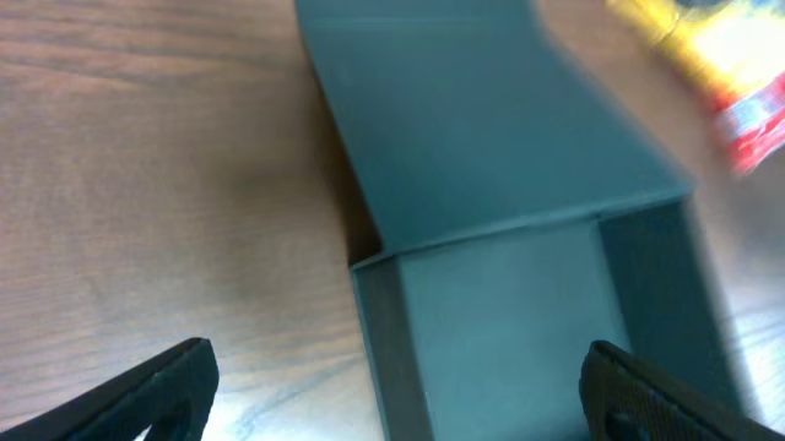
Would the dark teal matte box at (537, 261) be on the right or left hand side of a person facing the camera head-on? left
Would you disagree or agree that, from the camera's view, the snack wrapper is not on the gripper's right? disagree
